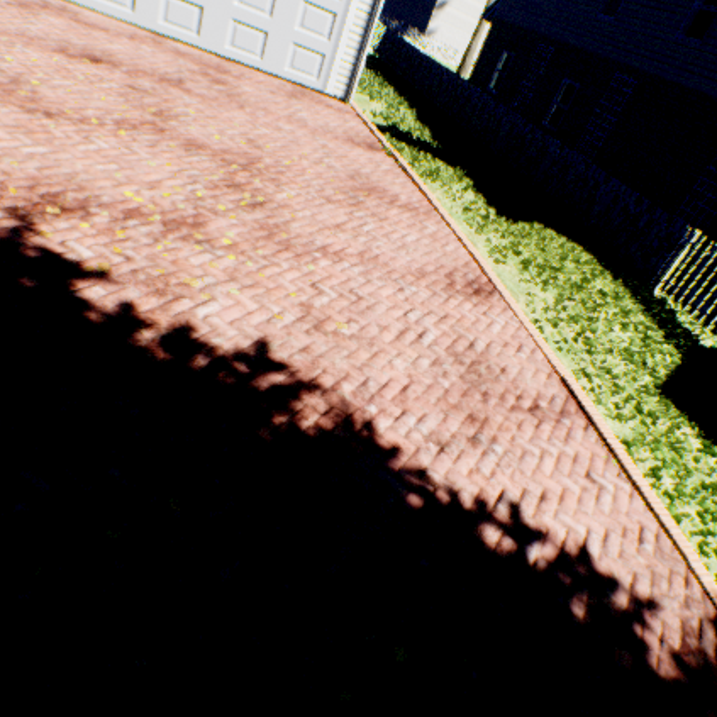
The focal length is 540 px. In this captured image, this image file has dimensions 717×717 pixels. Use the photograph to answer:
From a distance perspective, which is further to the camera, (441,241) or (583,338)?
(441,241)

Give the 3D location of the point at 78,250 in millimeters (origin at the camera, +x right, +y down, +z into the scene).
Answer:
(-2627, -1022, 5308)

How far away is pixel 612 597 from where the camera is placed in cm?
443

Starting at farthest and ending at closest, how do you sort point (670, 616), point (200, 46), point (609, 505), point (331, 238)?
point (200, 46) > point (331, 238) > point (609, 505) > point (670, 616)

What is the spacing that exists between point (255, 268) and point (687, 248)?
336 inches

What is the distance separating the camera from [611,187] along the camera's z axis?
12.0 metres

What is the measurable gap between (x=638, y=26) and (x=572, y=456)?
1610 cm

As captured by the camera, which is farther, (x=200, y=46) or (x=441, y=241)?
(x=200, y=46)

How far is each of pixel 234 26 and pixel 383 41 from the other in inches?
634

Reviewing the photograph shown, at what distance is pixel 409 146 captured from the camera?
13.1m

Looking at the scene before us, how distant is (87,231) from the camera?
5.59 metres

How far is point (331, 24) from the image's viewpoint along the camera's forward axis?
1353cm

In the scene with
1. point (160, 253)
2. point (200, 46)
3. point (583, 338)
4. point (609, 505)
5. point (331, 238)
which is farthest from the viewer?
point (200, 46)

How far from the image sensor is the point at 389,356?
5.82 meters

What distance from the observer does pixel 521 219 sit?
36.6 ft

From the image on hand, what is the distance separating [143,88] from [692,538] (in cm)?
1047

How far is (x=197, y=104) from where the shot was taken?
996 cm

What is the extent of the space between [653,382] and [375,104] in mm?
11482

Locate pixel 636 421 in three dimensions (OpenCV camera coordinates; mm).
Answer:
(3614, 815, 6814)

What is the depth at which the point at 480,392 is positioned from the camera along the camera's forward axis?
5951 mm

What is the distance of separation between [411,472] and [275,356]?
1.66 metres

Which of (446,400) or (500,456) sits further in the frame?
(446,400)

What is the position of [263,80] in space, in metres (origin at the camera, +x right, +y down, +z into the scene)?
(-2.24, -6.69, 13.35)
